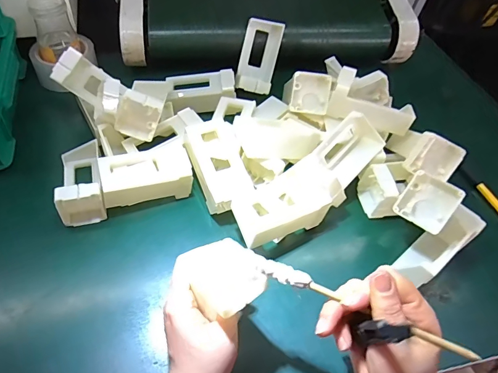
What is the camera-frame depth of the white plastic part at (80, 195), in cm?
47.9
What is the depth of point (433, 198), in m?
0.40
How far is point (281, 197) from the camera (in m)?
0.42
